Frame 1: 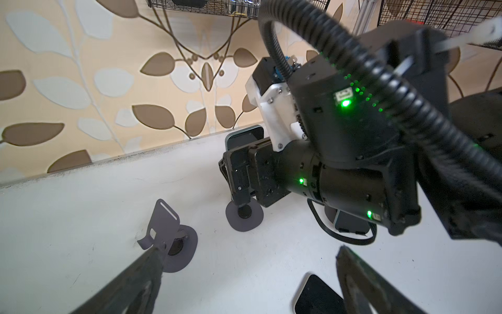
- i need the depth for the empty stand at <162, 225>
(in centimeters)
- approximately 27.9 centimetres
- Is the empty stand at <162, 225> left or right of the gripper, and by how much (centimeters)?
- 13.7 centimetres left
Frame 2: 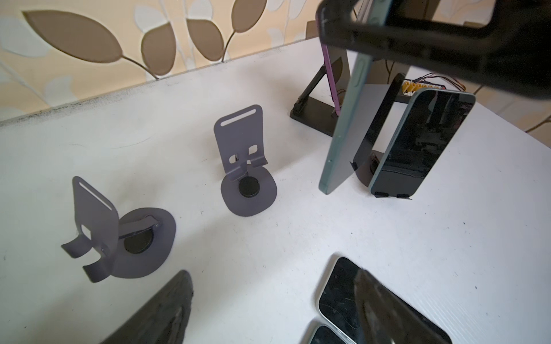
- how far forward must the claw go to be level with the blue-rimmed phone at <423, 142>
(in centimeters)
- approximately 17.0 centimetres
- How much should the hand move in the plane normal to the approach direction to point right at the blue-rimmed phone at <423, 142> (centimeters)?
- 19.2 centimetres right, 0.9 centimetres up
